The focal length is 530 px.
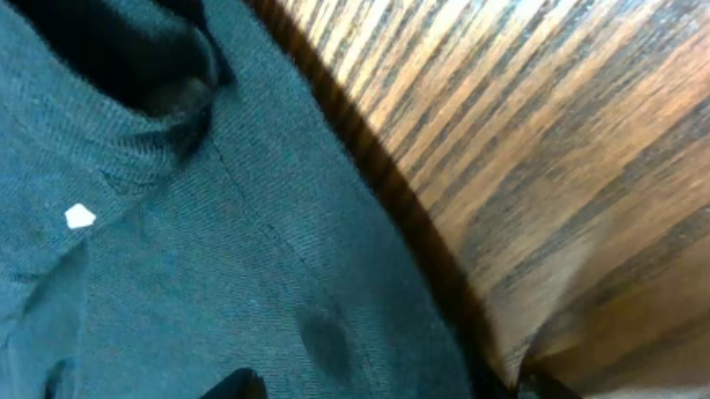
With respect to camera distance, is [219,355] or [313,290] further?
[219,355]

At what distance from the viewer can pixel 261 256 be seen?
99mm

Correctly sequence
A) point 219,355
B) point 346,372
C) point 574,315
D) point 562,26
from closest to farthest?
point 562,26 < point 574,315 < point 346,372 < point 219,355

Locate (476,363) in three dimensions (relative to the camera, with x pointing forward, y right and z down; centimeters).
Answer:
(9.4, 2.2, 3.0)

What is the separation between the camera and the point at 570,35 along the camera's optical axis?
0.058m

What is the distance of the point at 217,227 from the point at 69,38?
0.039 metres

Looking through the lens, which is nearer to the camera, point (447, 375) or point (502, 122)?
point (502, 122)

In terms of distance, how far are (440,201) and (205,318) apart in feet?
0.215

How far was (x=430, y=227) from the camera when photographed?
85mm

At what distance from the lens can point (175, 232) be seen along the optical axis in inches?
4.24

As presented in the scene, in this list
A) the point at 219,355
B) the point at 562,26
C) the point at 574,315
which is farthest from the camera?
the point at 219,355

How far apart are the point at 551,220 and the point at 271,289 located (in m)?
0.055

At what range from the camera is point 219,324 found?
0.118m

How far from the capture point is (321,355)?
0.348 feet

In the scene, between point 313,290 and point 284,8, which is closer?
point 284,8

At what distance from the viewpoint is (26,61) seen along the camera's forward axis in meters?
0.086

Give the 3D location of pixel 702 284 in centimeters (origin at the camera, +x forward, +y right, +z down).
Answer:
(6.6, 4.6, 1.1)

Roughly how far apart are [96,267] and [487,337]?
0.094m

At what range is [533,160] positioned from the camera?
2.72 inches

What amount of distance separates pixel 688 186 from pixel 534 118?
0.065 feet

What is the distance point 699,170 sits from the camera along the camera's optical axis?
59mm

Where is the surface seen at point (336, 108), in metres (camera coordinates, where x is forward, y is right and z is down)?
(0.081, -0.003, -0.014)
